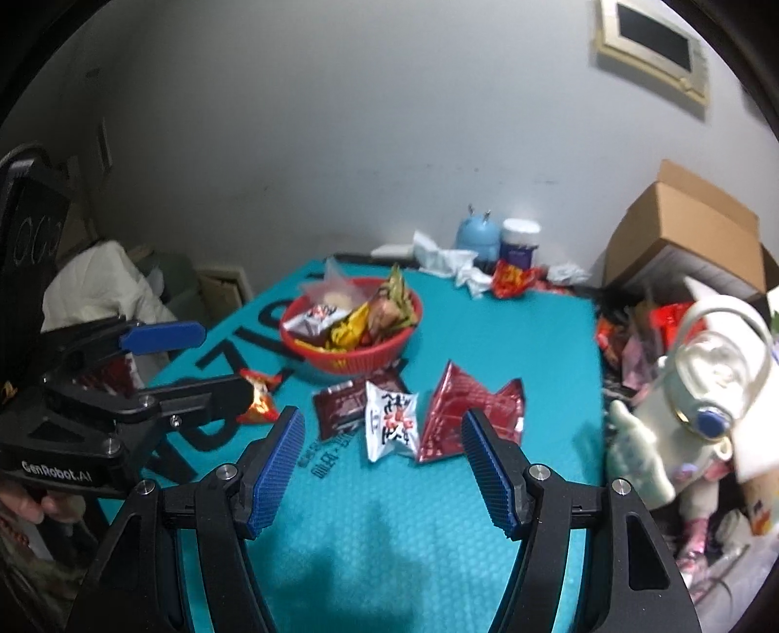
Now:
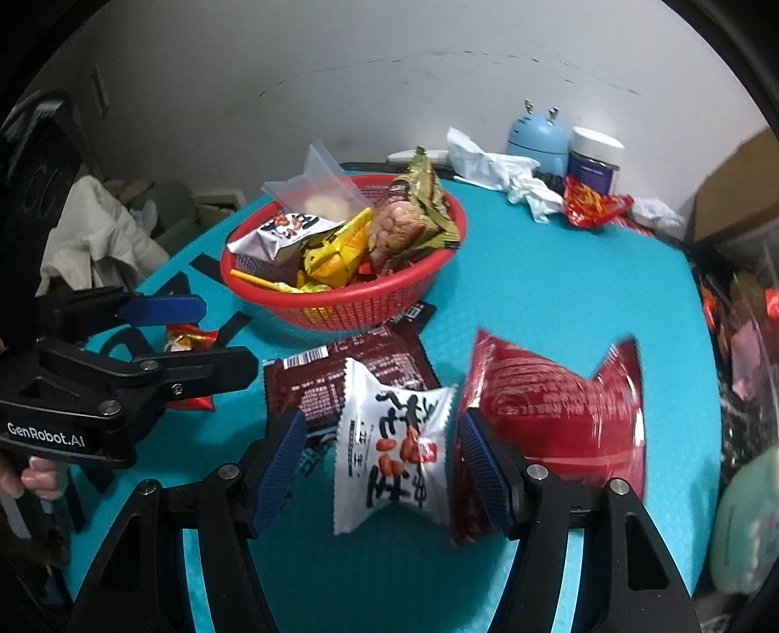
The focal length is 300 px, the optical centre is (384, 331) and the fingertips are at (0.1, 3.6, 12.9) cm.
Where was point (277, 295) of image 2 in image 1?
[318, 355]
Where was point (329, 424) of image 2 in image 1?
[357, 417]
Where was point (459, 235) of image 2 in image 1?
[417, 319]
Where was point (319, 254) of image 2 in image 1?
[341, 331]
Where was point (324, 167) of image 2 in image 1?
[337, 275]
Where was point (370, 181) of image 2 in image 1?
[364, 282]
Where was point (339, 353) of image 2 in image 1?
[358, 383]
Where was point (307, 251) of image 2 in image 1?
[333, 330]
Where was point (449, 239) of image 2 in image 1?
[412, 322]
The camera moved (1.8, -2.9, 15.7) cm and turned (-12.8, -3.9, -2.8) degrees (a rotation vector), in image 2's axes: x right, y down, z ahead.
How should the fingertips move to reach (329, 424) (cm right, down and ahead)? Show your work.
In image 1: (357, 417)
Lens distortion: small
Without the rotation = (357, 417) rotated by (12.8, 3.9, 2.8) degrees = (376, 347)
Shift in y = 347 - 424 = -77 px
Pixels from centre = 347 - 331 = 16 px
Depth = (focal length · move down - pixels from centre · move ahead) / shift = (300 · (-2.9) - 16 · 15.7) / (-77) = (-870 - 251.2) / (-77) = -1121.2 / (-77) = 14.6 cm
Right of the camera ≈ -2.8 cm
Down from the camera ≈ 4.7 cm
Offset = (right, down, depth) - fingertips = (-2.8, 4.7, 14.6) - (0.1, 3.6, 12.9) = (-2.9, 1.1, 1.7) cm
Between the fingers? maybe
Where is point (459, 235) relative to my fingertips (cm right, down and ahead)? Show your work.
In image 1: (417, 319)
Lens distortion: too large to triangulate
Depth ≈ 17.3 cm
Right of the camera ≈ 4.6 cm
Down from the camera ≈ -5.9 cm
Offset = (right, down, depth) - fingertips = (4.6, -5.9, 17.3) - (0.1, 3.6, 12.9) = (4.5, -9.5, 4.4) cm
Between the fingers? no
